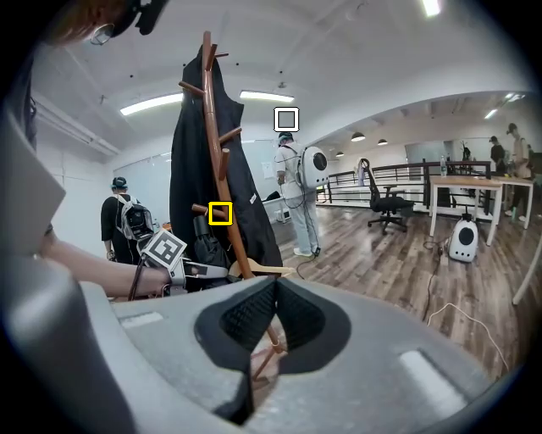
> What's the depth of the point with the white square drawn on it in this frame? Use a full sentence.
Relative to the camera, the point with the white square drawn on it sits at a depth of 369 centimetres.
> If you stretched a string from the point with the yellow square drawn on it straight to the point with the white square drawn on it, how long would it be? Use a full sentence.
A straight line from the point with the yellow square drawn on it to the point with the white square drawn on it would be 466 centimetres long.
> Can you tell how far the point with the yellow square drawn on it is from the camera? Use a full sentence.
The point with the yellow square drawn on it sits 35 centimetres from the camera.
